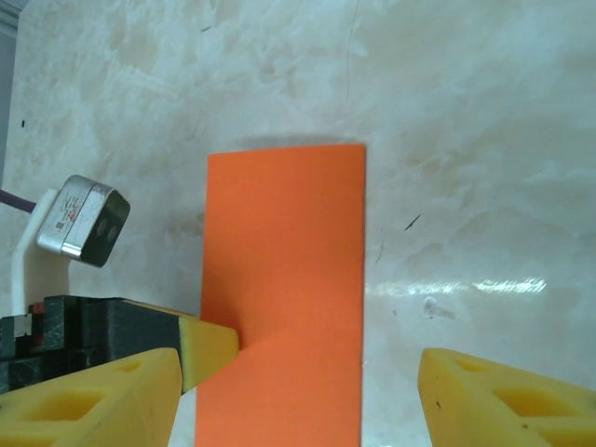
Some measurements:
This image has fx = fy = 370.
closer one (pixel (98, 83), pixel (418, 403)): Pixel (418, 403).
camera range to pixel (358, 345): 19.0cm.
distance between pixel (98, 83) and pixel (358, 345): 40.2cm.
